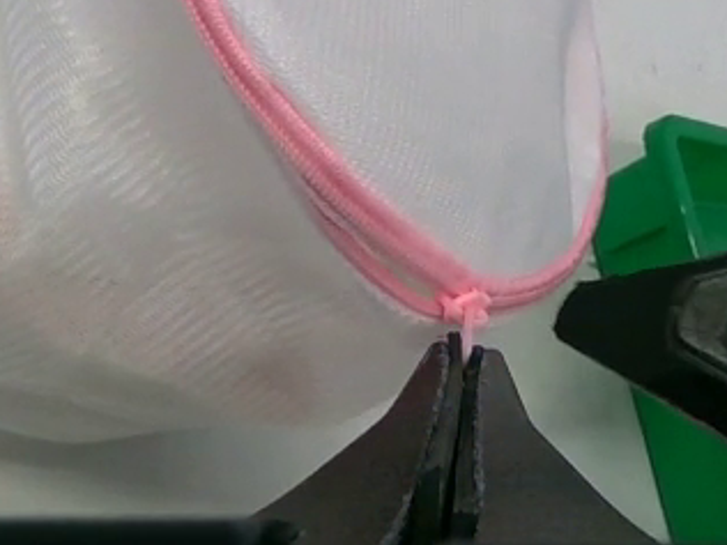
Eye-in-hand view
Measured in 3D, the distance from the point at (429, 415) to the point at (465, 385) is 0.014 metres.
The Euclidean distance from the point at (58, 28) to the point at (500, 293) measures 0.089 metres.
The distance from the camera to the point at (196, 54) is 0.155 metres.
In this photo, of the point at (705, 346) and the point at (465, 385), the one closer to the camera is the point at (465, 385).
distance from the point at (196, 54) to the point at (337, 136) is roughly 0.027 metres
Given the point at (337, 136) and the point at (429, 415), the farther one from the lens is the point at (337, 136).
